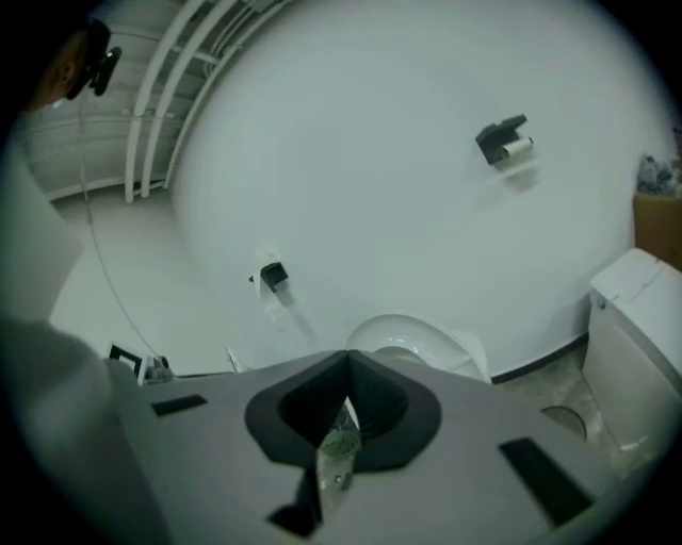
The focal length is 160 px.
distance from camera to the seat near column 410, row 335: 31.4 centimeters
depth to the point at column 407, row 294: 61.4 centimeters
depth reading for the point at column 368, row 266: 63.7 centimeters
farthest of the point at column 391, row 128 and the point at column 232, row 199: the point at column 232, row 199
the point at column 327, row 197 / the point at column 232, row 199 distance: 63.5 centimeters
